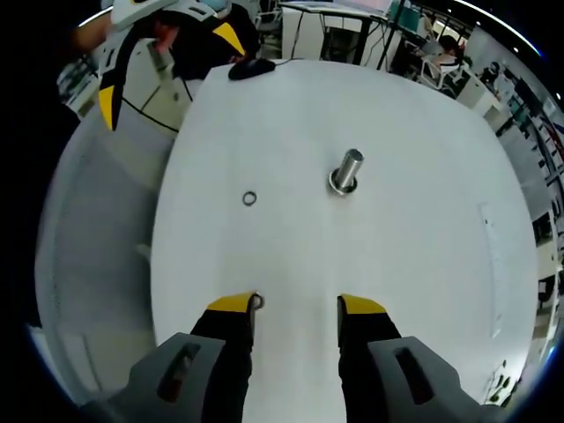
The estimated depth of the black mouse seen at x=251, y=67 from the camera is 0.302m.
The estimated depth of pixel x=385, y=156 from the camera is 0.247m.
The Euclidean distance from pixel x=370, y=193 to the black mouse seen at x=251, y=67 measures 0.352m.
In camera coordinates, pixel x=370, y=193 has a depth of 0.224m.
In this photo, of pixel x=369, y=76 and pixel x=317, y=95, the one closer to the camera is pixel x=317, y=95.
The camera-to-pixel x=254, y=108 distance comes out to 0.277m.
